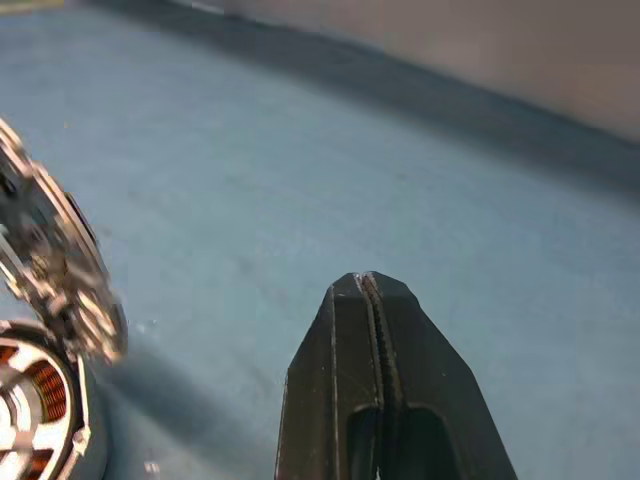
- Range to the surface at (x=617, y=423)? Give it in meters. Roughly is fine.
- Close to 0.19 m.
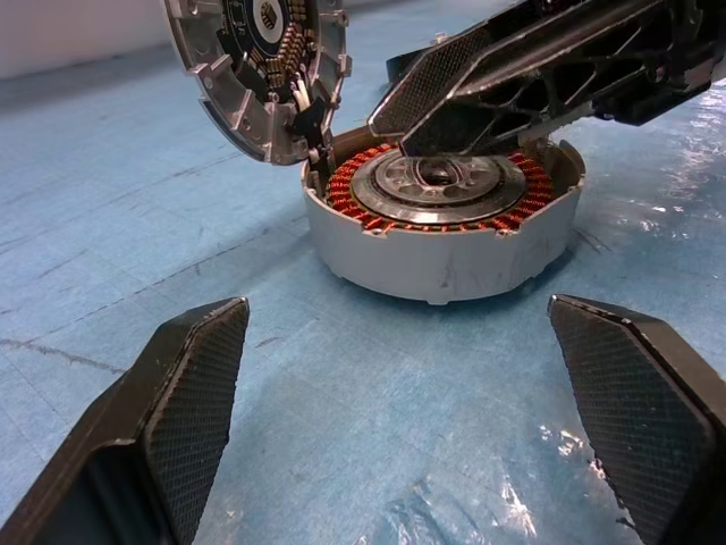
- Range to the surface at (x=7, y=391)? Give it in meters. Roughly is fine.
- Close to 0.13 m.
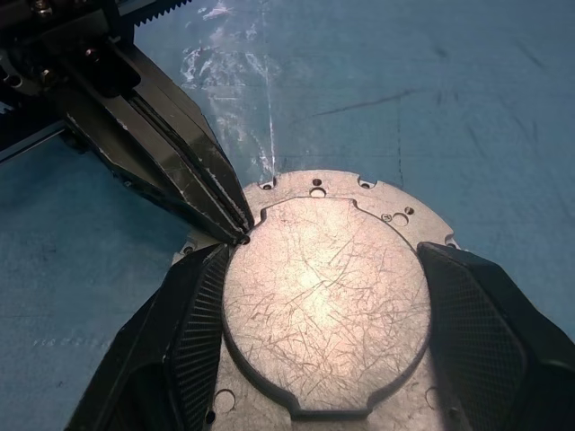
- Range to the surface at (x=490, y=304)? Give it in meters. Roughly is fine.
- Close to 0.07 m.
